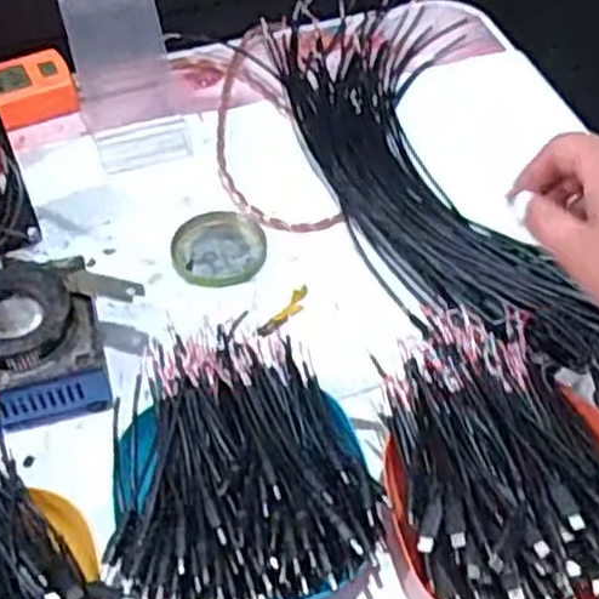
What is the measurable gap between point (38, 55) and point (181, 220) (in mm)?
201

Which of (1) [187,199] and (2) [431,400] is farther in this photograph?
(1) [187,199]

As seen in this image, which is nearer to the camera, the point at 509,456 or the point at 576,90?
the point at 509,456

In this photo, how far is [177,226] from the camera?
64.5cm

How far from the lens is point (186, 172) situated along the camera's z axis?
26.56 inches

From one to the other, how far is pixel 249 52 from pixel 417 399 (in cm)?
40.2

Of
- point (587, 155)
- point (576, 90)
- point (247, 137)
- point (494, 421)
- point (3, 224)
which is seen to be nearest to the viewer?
point (587, 155)

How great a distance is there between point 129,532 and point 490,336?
0.761ft

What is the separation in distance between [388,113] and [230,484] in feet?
1.218

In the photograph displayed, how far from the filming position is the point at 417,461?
1.514ft

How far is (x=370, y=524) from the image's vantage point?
44.1cm

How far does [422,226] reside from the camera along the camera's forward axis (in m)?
0.612

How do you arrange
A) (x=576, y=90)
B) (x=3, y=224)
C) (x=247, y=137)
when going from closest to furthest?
(x=3, y=224) → (x=247, y=137) → (x=576, y=90)

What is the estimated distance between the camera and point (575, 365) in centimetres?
54.2

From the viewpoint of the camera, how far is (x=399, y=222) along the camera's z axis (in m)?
0.615

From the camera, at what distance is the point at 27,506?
1.507ft

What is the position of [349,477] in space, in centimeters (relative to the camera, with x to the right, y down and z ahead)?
(2.7, 9.6, 46.0)

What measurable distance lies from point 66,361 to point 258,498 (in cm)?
14.7

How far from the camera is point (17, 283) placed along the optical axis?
0.524 meters

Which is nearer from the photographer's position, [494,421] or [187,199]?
[494,421]

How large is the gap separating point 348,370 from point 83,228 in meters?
0.235

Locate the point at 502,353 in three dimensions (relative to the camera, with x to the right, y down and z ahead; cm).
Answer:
(11.7, 3.1, 49.5)

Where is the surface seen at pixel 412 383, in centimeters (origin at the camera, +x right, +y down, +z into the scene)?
(6.5, 4.8, 49.0)
